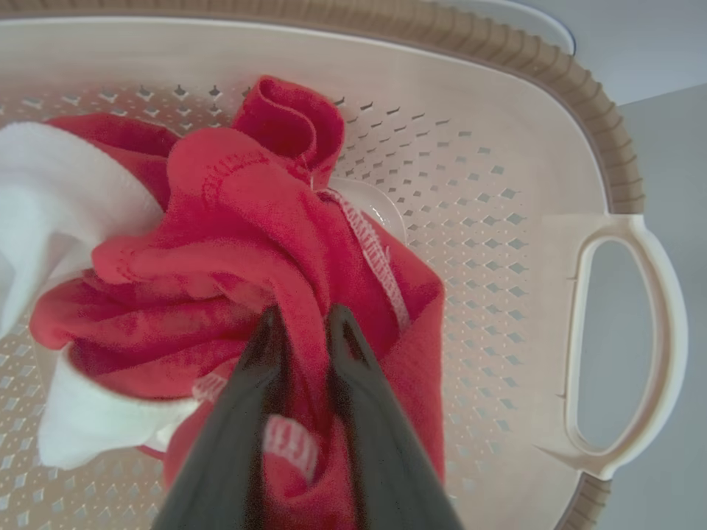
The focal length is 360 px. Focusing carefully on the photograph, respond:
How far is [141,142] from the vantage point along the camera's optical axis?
12.9 centimetres

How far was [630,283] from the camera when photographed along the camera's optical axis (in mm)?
446

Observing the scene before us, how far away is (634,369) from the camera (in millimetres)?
460

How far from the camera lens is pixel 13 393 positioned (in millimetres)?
172

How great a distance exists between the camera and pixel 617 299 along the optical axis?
1.429ft

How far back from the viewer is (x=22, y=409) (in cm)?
17.6

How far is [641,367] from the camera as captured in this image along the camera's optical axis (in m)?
0.465

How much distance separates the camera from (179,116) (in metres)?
0.140

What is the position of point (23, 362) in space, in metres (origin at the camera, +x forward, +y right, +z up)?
(0.176, -0.182, -0.055)

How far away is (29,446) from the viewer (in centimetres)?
17.6
